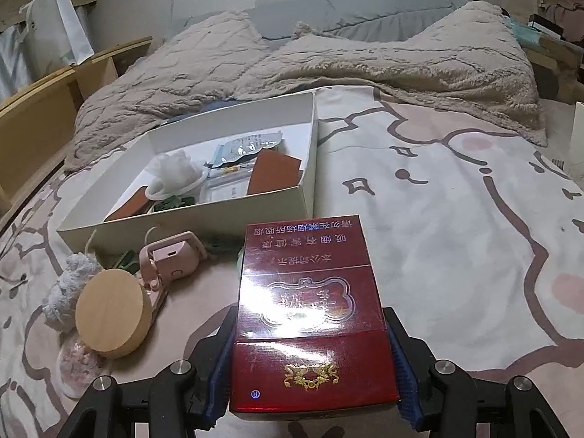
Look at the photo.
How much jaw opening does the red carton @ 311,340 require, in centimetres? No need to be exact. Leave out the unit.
5
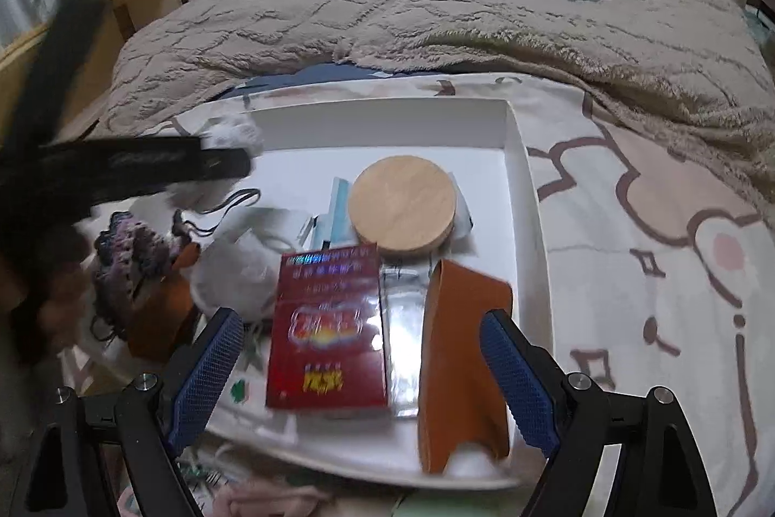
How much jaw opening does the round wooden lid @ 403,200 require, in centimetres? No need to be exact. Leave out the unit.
7
